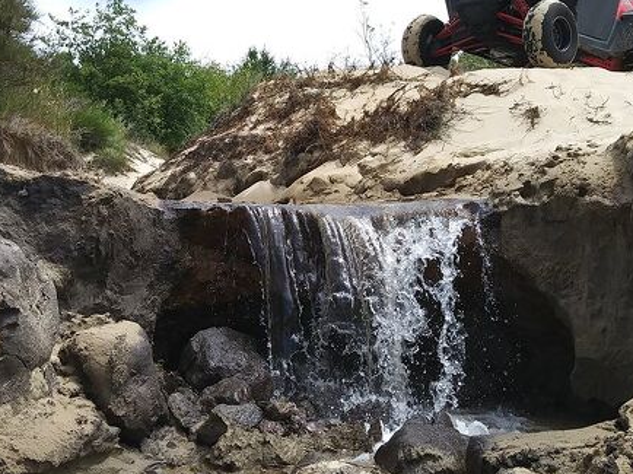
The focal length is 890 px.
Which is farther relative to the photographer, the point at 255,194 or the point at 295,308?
the point at 255,194

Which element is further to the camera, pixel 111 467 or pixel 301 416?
pixel 301 416

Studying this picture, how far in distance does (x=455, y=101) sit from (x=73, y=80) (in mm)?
9749

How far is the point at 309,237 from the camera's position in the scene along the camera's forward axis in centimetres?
671

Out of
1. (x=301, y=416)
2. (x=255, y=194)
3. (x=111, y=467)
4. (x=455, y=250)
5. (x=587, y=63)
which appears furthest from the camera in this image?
(x=587, y=63)

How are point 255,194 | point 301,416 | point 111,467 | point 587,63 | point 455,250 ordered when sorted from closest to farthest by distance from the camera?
1. point 111,467
2. point 301,416
3. point 455,250
4. point 255,194
5. point 587,63

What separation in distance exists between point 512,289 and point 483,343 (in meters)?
0.52

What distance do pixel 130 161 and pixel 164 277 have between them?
286 inches

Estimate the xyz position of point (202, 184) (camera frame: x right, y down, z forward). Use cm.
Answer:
(-138, -63, 1070)

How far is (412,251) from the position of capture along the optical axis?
22.3ft

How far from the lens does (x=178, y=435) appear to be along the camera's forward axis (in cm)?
524

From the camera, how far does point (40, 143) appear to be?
934 centimetres

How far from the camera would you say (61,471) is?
4.50 metres

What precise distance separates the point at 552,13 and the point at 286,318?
5792mm

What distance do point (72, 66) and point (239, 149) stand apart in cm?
815

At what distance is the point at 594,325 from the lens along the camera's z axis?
6236 millimetres

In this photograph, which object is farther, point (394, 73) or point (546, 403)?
point (394, 73)

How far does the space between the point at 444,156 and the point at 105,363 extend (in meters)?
4.73

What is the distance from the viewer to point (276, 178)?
9948 mm

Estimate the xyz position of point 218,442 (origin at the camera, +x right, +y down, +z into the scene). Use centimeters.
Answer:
(-56, 116, 503)

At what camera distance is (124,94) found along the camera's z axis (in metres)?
17.5

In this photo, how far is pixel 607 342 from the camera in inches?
241

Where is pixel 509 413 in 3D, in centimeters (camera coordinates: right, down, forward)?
(142, 130, 667)
